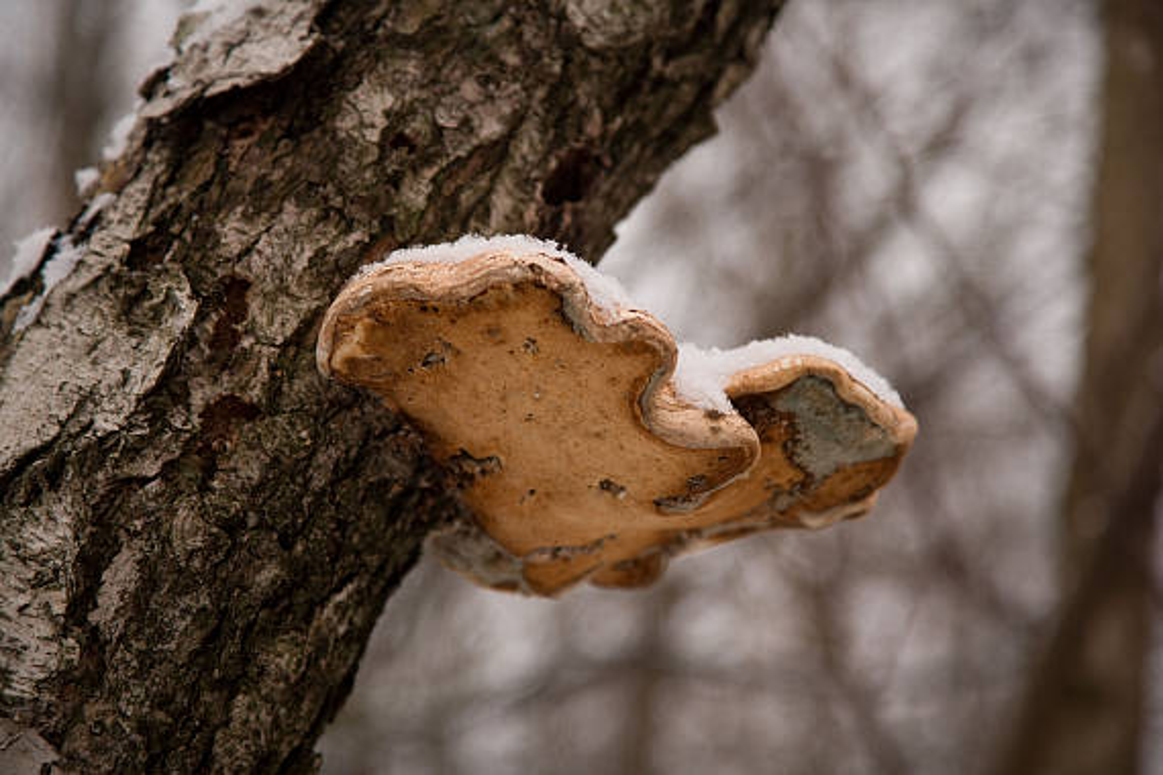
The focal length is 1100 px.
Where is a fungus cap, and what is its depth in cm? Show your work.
Location: (594, 417)
Edges: (321, 335), (872, 498)
Span in pixels = sqrt((872 - 321)^2 + (498 - 335)^2) = 575 px
Physical span ≈ 16.0 cm
Depth = focal length * physical span / span in pixels = 1100 * 16.0 / 575 = 30.6 cm
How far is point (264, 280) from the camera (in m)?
0.315
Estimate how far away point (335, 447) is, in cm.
32.3
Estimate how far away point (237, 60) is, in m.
0.331
